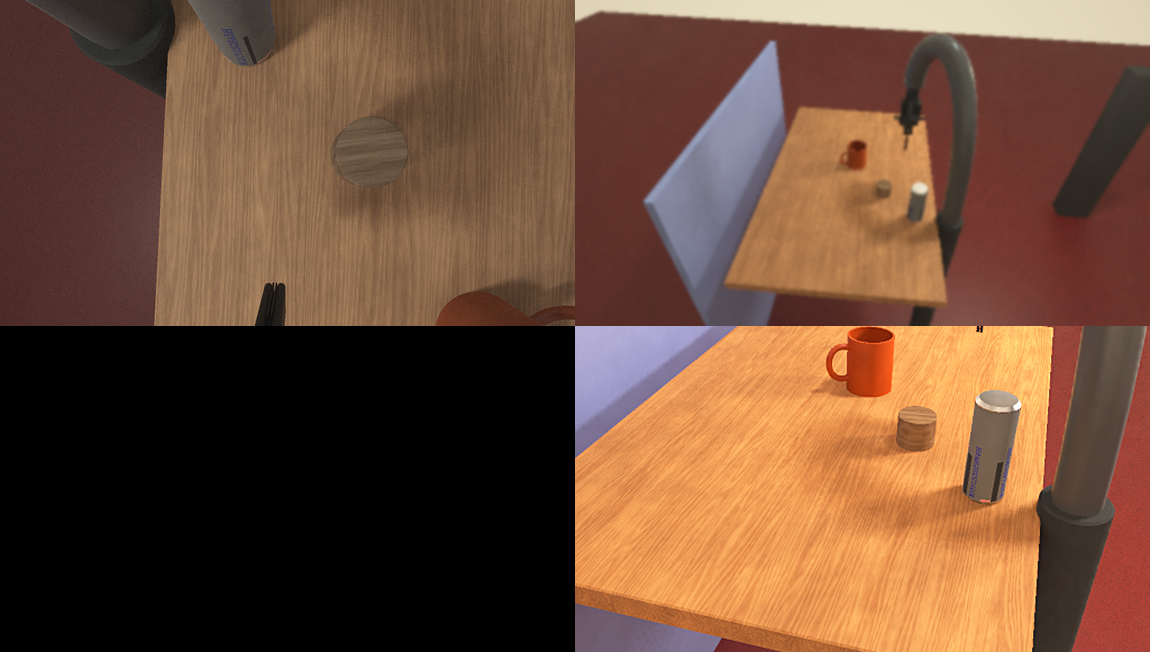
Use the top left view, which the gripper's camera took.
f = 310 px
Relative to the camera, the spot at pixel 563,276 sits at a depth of 0.274m.
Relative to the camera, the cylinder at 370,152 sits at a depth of 0.239m.
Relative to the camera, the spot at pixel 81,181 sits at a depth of 1.163m.
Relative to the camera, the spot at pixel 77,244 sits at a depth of 1.158m.
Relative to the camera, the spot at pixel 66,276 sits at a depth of 1.156m.
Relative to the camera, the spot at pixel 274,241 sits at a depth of 0.283m.
